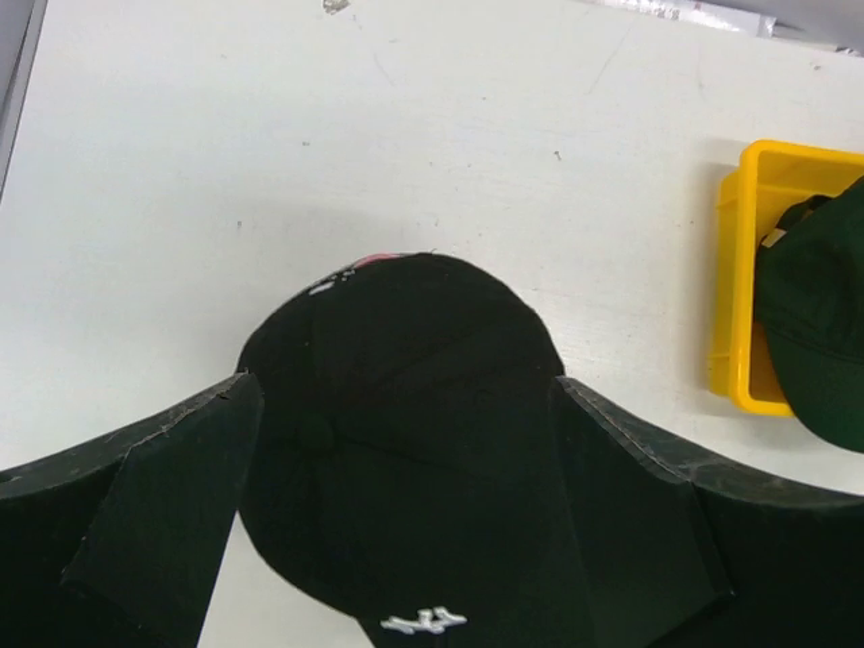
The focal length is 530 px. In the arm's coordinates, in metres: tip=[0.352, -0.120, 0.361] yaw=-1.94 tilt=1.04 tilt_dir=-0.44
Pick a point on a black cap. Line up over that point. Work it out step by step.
Black cap: pixel (405, 405)
Spot straight below the gripper: (383, 397)
Gap right in the image ≈ 0.011 m
Gap up in the image ≈ -0.004 m
Image right, in the arm's axes = (cos(yaw), sin(yaw)) = (cos(-1.94), sin(-1.94)) = (-0.361, -0.933)
Image up, in the arm's axes = (-sin(yaw), cos(yaw)) = (0.933, -0.361)
Move = gap right · image right + gap up · image up = 0.011 · (-0.361, -0.933) + (-0.004) · (0.933, -0.361) = (-0.008, -0.009) m
Target = tip + move = (0.352, -0.120) + (-0.008, -0.009) = (0.344, -0.129) m
Length of the move = √((-0.008)² + (-0.009)²) = 0.012 m
Lined up before the move (within 0.02 m)? 0.012 < 0.02, so yes
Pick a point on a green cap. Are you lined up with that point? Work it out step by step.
Green cap: pixel (817, 311)
Spot straight below the gripper: (383, 397)
Gap right in the image ≈ 0.356 m
Gap up in the image ≈ 0.074 m
Image right, in the arm's axes = (cos(yaw), sin(yaw)) = (cos(-1.94), sin(-1.94)) = (-0.361, -0.933)
Image up, in the arm's axes = (-sin(yaw), cos(yaw)) = (0.933, -0.361)
Move = gap right · image right + gap up · image up = 0.356 · (-0.361, -0.933) + 0.074 · (0.933, -0.361) = (-0.059, -0.359) m
Target = tip + move = (0.352, -0.120) + (-0.059, -0.359) = (0.293, -0.479) m
Length of the move = √((-0.059)² + (-0.359)²) = 0.364 m
Lined up (within 0.02 m)? 0.364 ≥ 0.02, so no
